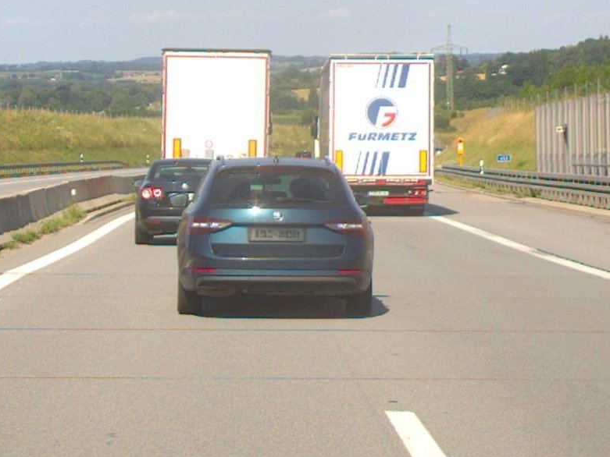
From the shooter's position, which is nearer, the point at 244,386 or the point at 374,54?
the point at 244,386

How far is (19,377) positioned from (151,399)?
1.69 metres

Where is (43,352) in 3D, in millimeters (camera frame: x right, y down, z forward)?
(-1959, 918, 20003)

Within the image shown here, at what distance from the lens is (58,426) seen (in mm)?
14593

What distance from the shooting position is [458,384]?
17.5 metres

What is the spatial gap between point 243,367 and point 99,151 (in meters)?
42.9

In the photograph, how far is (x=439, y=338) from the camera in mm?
21464

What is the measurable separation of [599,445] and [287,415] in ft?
6.96

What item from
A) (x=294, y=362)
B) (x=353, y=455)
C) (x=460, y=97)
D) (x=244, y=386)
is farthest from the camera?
(x=460, y=97)

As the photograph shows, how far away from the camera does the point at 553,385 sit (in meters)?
17.5

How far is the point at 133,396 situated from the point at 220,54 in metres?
46.9

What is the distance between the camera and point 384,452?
1352 centimetres

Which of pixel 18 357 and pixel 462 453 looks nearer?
pixel 462 453

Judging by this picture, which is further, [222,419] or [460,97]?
[460,97]

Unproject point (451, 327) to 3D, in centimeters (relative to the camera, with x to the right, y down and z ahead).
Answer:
(125, 85, 2302)

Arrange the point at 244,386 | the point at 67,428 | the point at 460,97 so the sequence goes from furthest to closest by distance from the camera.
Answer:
the point at 460,97, the point at 244,386, the point at 67,428

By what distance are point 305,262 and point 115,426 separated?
25.8 ft

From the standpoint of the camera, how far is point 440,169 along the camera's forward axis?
2539 inches

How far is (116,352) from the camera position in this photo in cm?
1989

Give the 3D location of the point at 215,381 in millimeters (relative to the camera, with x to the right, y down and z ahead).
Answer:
(-585, 998, 17574)

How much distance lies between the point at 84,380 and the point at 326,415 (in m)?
2.66

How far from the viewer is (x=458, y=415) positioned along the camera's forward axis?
1545 cm

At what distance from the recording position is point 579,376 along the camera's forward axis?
18092 millimetres
